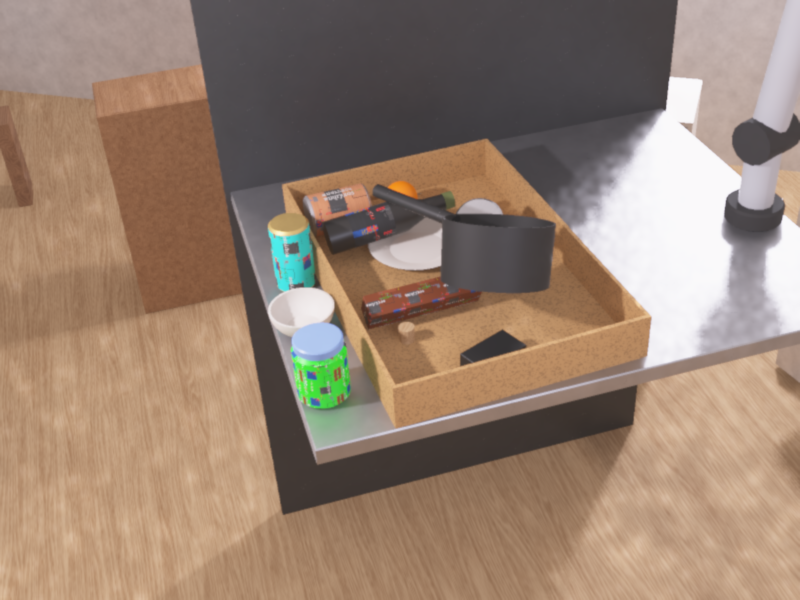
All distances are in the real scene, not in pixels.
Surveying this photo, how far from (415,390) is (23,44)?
365.0 cm

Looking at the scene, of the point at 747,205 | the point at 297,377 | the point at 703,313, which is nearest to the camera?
the point at 297,377

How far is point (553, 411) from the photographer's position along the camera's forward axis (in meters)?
2.636

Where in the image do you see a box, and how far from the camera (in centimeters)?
(413, 301), 163.1 centimeters

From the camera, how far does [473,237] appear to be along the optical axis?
150.2 cm

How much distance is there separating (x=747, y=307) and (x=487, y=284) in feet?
1.458

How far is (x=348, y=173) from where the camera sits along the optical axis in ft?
6.281

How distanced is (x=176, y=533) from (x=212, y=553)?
117 mm

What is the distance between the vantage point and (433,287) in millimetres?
1646

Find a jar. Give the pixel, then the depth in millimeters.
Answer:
(320, 365), 1460 millimeters

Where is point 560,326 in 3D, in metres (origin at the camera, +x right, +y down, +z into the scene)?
(0.249, 0.041, 1.631)

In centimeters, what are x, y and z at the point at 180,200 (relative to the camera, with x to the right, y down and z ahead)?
(-64.2, -29.1, 307.1)

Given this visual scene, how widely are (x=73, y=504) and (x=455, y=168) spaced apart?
136.2cm

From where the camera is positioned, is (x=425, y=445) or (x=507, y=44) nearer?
(x=507, y=44)

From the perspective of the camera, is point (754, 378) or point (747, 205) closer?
point (747, 205)

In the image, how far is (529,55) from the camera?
6.704ft

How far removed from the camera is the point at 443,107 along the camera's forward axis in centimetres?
205.4

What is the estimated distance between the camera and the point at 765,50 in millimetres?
3514

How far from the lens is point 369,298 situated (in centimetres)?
162.5
